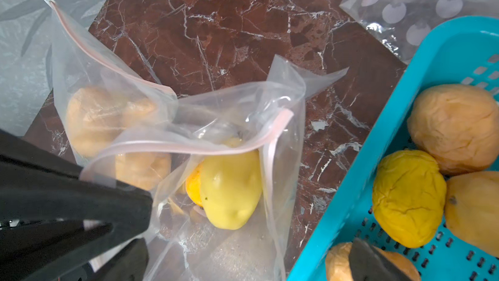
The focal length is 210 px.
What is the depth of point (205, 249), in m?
0.288
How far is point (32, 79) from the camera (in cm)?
49.0
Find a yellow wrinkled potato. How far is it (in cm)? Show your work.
Location: (92, 114)
Edge pixels: (69, 141), (112, 98)
Apparent size = sqrt((112 - 69)**2 + (141 - 98)**2) = 61 px
Real size ~ 7.6 cm
Depth = focal length * real size / apparent size = 210 * 7.6 / 61 = 26.2 cm
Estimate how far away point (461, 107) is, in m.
0.179
